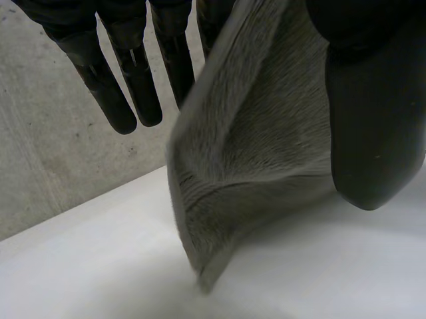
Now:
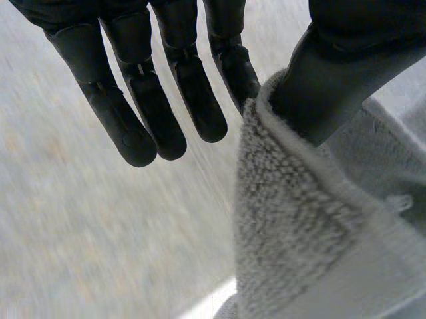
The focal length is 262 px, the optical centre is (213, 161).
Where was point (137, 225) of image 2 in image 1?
out of view
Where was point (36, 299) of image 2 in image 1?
out of view
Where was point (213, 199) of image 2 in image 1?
[14, 147]
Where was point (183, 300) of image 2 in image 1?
out of view
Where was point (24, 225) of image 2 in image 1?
out of view
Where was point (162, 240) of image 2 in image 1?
out of view
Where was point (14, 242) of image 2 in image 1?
out of view
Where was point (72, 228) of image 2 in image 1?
out of view
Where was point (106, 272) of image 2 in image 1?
out of view
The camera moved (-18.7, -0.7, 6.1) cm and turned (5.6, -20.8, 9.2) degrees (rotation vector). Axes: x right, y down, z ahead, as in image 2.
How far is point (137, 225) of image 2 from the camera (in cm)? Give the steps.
In image 1: out of view, so can't triangulate
Depth: about 50.7 cm
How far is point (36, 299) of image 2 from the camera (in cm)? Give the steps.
In image 1: out of view, so can't triangulate
Depth: about 43.2 cm
